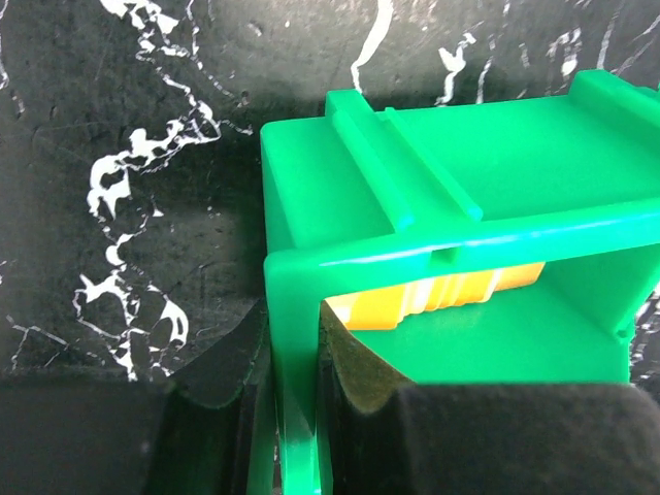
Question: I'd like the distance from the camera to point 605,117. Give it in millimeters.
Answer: Point 605,117 sits about 146mm away.

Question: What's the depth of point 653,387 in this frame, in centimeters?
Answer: About 34.8cm from the camera.

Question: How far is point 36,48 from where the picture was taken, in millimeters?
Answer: Estimated at 150mm.

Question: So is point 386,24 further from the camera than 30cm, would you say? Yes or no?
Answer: no

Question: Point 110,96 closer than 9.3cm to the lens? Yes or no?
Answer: no

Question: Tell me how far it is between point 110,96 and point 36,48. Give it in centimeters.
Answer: My estimate is 2.8cm.

